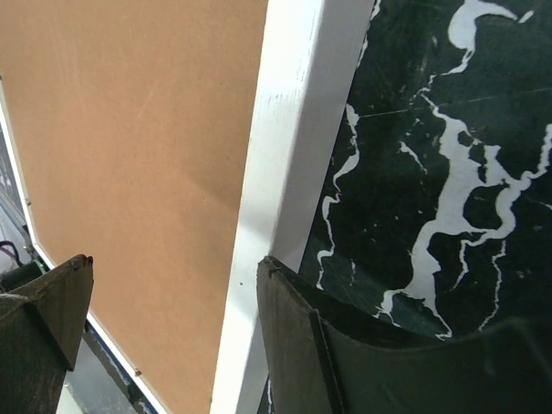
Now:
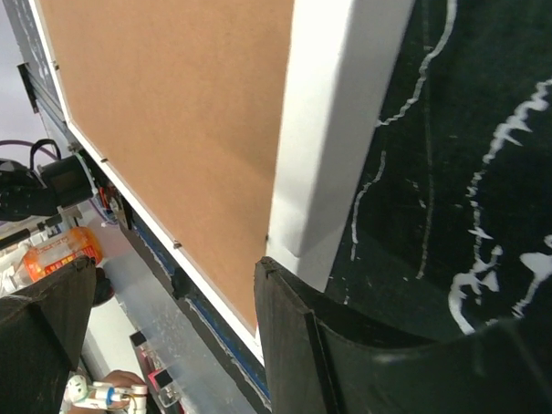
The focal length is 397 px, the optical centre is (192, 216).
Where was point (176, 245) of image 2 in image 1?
[137, 373]
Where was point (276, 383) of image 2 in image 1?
on the gripper
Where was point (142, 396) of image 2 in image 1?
out of view
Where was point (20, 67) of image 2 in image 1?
out of view
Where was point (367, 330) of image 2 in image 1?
on the gripper
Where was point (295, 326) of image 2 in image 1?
on the gripper
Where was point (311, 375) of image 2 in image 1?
on the gripper
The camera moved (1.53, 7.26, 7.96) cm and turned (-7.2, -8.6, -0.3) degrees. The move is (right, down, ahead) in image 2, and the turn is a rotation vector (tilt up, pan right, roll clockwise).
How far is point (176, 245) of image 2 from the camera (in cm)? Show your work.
Same point in image 1: (137, 373)
Lens distortion: small
Without the rotation = (137, 373) rotated by (7.2, 8.6, 0.3) degrees = (197, 316)
Parallax in y = 316 - 245 = 71 px
Pixels from centre = 316 - 216 = 100 px
Depth = (focal length * move down - pixels from centre * move ahead) / parallax = (397 * 7.26 - 100 * 7.96) / 71 = (2882.22 - 796) / 71 = 2086.22 / 71 = 29.4 cm
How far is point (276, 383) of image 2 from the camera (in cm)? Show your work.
Same point in image 1: it moves with the camera, so can't triangulate
Depth: about 11.1 cm
